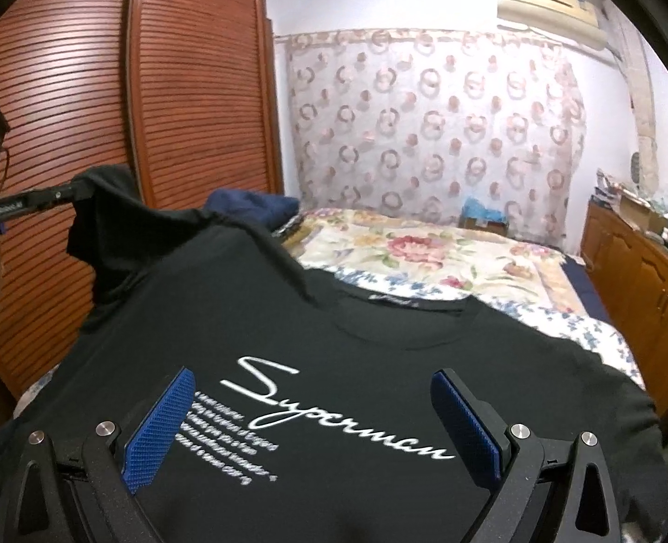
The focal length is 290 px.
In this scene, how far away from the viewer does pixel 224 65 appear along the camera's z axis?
0.846 metres

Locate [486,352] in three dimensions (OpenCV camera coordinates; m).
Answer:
(0.151, 0.077, 0.246)

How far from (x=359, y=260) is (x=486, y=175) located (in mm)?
1343

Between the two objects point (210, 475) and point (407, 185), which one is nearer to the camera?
point (210, 475)

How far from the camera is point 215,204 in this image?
0.434m

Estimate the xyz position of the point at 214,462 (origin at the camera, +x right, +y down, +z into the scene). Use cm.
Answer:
(-8.1, 13.1, 15.2)

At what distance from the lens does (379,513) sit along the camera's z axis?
0.125m

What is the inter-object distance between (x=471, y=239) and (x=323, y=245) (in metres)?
0.711

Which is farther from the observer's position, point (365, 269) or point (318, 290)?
point (365, 269)

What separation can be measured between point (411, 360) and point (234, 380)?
0.159 meters

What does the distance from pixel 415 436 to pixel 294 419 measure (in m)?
0.091

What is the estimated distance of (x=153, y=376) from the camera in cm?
21.0

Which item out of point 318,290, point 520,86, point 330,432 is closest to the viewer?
point 330,432

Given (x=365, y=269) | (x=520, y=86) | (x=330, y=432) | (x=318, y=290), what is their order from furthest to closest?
(x=520, y=86) > (x=365, y=269) > (x=318, y=290) > (x=330, y=432)

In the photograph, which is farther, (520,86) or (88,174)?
(520,86)

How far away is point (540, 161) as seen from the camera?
4.870 ft

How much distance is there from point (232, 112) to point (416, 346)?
3.634 feet

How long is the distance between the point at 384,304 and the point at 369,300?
0.063ft

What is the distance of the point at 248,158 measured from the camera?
1.125 m

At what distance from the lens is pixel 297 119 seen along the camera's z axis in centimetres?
203.8

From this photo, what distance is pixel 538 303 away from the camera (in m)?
0.772

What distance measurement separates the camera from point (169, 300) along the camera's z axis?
0.257 meters

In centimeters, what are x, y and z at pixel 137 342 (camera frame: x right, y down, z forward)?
(-19.1, 6.8, 22.5)
